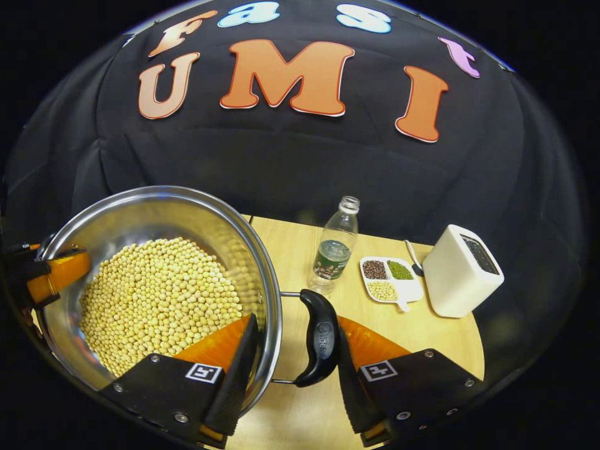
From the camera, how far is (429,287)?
404 millimetres

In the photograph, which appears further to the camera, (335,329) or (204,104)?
(204,104)

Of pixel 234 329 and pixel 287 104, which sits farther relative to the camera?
pixel 287 104

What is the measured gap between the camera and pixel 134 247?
0.590 ft

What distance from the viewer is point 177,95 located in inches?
16.72

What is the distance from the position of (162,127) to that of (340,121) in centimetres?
59.6

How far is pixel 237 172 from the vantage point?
1.995 ft

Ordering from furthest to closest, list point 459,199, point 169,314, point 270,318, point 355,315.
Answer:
1. point 459,199
2. point 355,315
3. point 169,314
4. point 270,318

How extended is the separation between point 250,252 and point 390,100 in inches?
24.08

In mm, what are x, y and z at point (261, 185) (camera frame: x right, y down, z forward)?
(-124, -147, 631)

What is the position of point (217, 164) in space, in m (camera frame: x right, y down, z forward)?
(-0.266, -0.229, 0.591)

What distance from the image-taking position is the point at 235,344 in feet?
0.288

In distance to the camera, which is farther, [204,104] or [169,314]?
[204,104]

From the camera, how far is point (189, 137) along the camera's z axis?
0.531m

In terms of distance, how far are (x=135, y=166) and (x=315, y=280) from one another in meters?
0.834

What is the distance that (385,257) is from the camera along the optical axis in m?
0.506

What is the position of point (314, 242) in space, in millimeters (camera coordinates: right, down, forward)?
(41, 56, 554)

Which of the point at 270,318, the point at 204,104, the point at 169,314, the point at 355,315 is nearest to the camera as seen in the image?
the point at 270,318

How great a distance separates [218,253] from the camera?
7.40 inches

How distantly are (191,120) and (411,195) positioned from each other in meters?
0.785

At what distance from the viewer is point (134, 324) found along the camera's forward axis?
0.116 metres

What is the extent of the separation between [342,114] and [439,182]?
1.369 feet

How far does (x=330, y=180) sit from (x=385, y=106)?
327 millimetres
